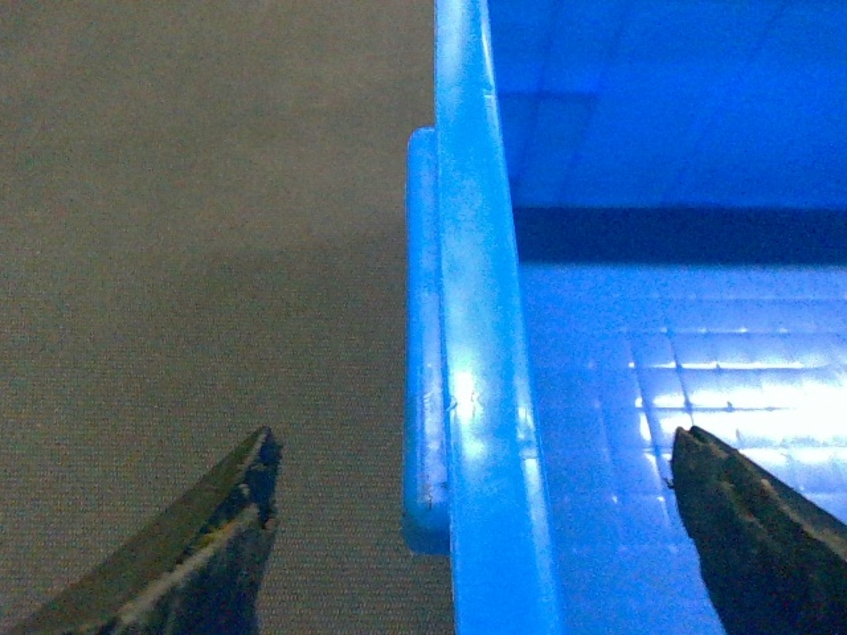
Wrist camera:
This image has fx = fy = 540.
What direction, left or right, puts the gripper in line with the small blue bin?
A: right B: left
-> A
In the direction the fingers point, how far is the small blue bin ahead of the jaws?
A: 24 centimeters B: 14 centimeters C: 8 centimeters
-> A
